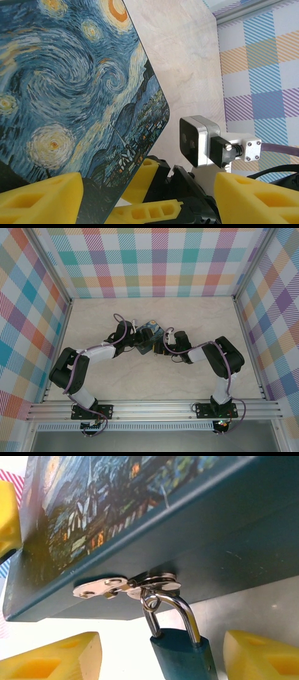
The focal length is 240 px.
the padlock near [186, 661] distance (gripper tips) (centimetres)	1.2
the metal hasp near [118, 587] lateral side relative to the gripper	left
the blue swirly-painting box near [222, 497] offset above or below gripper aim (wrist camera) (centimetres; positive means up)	+6.4
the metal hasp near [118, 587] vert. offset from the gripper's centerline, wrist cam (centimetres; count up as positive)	+3.2
